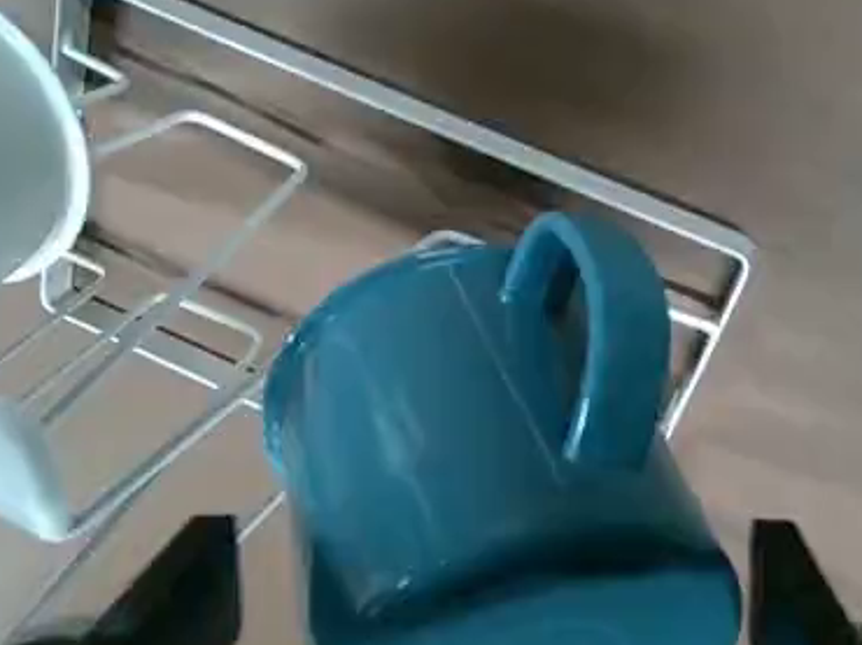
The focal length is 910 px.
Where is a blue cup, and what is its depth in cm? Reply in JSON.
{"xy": [497, 522], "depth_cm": 12.1}
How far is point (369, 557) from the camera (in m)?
0.125
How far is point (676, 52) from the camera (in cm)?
24.5
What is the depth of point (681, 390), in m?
0.285
